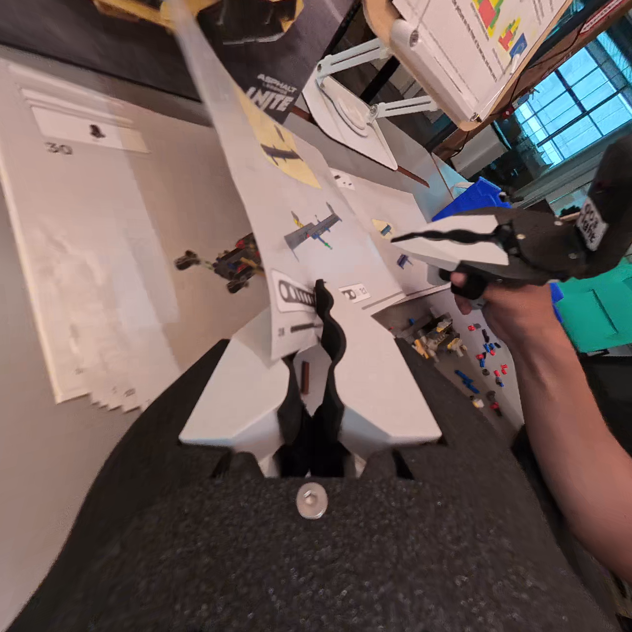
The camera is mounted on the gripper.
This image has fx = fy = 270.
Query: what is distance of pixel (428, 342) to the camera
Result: 29.4 centimeters.
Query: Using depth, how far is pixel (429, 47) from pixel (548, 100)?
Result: 729.9 centimeters.
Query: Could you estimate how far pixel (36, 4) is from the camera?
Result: 14.3 centimeters.
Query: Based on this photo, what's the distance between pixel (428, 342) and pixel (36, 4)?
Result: 37.0 centimeters.
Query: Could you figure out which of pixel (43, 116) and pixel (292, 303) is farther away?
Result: Pixel (43, 116).
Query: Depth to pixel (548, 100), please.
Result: 494.8 centimeters.
